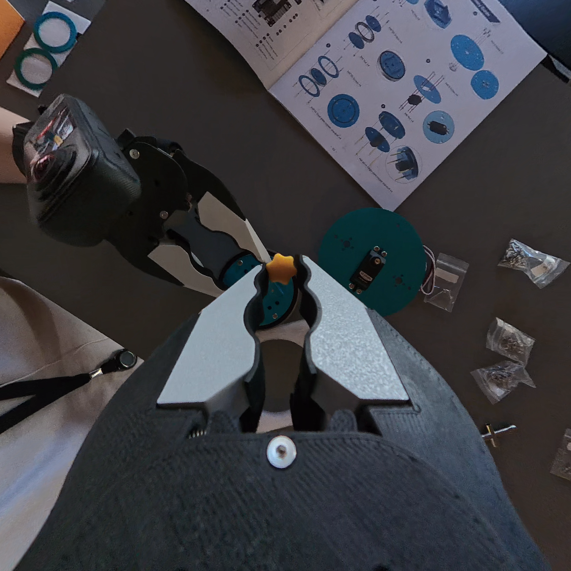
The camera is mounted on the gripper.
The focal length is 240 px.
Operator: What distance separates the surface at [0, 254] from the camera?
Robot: 27.3 centimeters.
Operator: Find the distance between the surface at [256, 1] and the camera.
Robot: 27.1 centimeters.
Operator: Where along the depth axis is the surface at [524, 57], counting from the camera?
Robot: 30.0 centimeters.
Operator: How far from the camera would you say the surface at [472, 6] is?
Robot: 29.6 centimeters.
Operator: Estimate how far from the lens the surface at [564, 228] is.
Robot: 30.6 centimeters.
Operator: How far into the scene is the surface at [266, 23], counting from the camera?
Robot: 27.3 centimeters.
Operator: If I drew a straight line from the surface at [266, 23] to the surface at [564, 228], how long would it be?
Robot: 44.2 centimeters.
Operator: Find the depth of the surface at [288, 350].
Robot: 29.2 centimeters.
